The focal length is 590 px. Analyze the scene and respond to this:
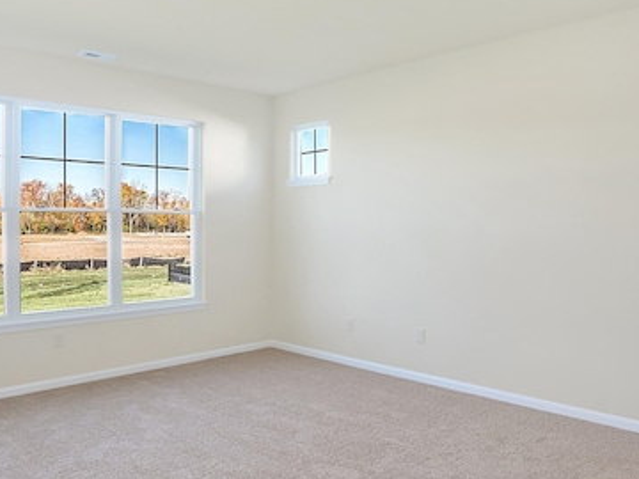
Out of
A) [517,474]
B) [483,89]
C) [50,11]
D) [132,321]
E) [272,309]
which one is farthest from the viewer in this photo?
[272,309]

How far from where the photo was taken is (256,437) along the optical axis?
359 cm

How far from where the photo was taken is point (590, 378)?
3843 millimetres

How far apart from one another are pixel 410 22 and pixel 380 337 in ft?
8.60

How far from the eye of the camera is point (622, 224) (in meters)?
3.69

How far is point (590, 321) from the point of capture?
3840 millimetres

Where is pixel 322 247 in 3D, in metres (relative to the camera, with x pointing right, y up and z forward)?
(0.03, -0.08, 5.66)

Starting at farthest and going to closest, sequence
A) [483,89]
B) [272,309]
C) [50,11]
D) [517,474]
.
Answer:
[272,309] → [483,89] → [50,11] → [517,474]

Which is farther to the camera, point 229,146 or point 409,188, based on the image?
point 229,146

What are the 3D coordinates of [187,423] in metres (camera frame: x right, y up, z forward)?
(-0.85, -1.19, 3.84)

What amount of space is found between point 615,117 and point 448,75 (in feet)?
4.41

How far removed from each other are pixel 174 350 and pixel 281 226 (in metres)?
1.61

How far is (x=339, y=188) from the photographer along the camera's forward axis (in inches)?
216

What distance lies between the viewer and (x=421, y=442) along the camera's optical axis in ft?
11.4

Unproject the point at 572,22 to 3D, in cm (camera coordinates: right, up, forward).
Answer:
(166, 143, 385)

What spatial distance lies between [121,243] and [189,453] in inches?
93.4

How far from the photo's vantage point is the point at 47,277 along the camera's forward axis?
4.79m

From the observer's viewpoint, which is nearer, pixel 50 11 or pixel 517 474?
pixel 517 474

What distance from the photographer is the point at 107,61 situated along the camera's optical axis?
189 inches

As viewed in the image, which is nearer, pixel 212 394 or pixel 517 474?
pixel 517 474

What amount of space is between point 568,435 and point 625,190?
5.09ft

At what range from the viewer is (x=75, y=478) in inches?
119

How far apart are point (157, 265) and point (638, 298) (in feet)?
12.8
